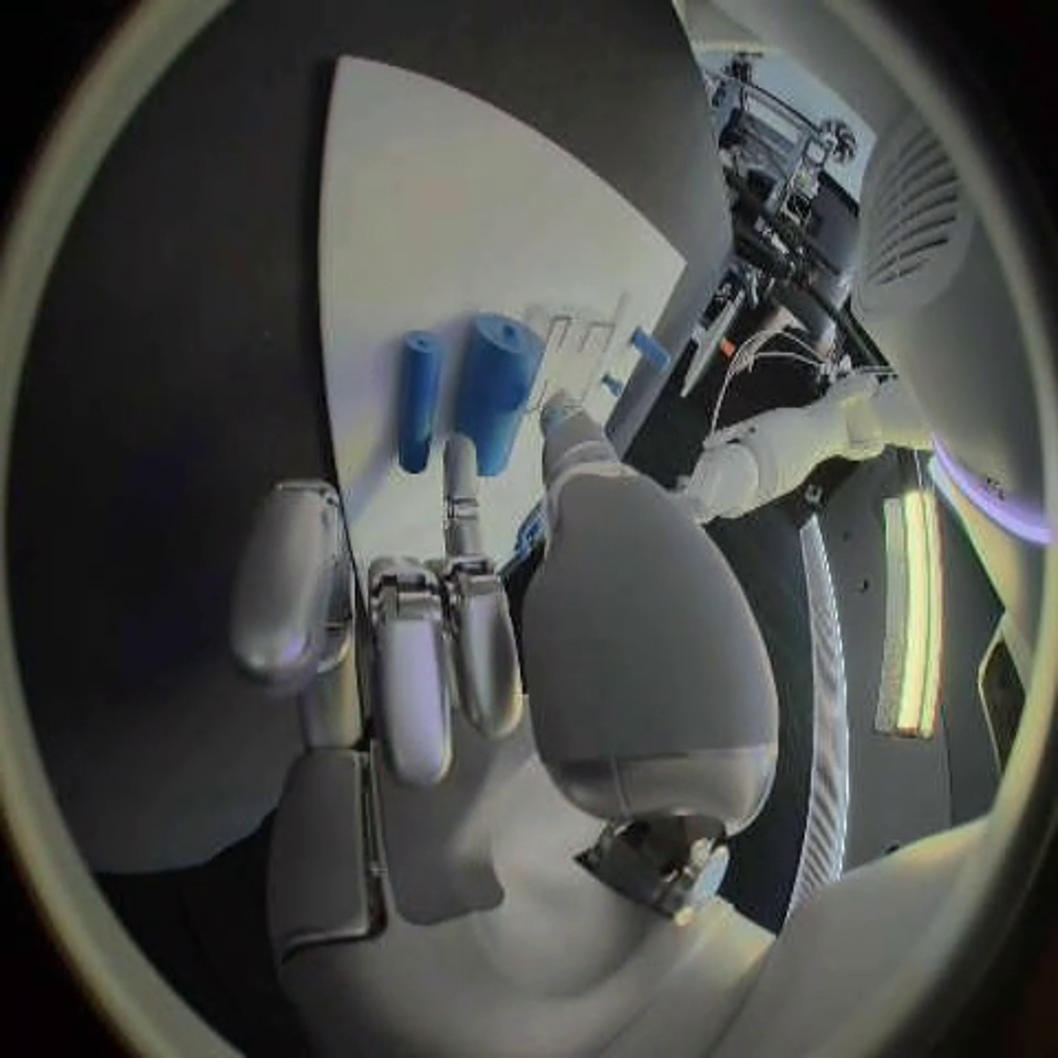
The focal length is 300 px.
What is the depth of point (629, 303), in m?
0.224
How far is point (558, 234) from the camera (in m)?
0.121
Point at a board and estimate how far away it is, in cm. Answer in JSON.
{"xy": [419, 223], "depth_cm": 7.4}
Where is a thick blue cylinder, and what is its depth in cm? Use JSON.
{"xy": [497, 386], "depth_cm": 12.1}
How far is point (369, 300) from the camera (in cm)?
7.9
